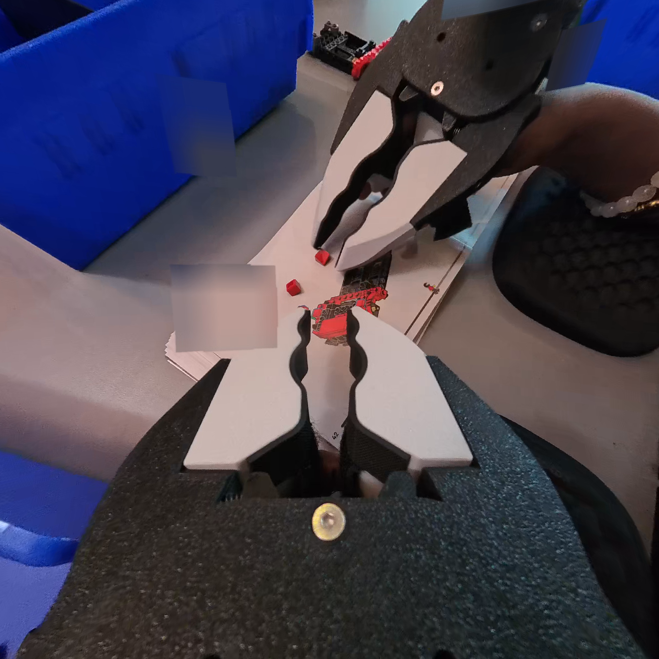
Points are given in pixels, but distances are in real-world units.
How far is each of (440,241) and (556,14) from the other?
0.118 meters

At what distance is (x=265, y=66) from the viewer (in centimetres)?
22.9

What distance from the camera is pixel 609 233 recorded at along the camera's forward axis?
0.212 metres

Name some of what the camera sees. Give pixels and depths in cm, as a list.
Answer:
- black mat (578, 278): 19.4 cm
- white instruction booklet (407, 286): 19.7 cm
- red model (334, 321): 18.5 cm

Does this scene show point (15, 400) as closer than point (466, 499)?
No

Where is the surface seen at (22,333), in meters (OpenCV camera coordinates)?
(-0.188, 0.003, 0.170)

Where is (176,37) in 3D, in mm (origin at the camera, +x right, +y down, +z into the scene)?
(-88, -169, 160)

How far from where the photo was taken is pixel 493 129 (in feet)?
0.431

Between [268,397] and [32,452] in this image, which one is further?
[32,452]

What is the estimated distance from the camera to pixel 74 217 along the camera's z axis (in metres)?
0.167

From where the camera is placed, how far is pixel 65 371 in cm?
16.3

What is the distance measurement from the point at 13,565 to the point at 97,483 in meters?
0.041

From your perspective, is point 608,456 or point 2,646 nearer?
point 2,646

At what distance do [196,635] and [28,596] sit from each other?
15.7 cm

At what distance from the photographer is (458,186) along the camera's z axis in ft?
0.460

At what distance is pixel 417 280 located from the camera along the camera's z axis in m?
0.199

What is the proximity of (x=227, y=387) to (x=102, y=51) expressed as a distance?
18.1cm

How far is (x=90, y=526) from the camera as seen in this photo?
54 millimetres
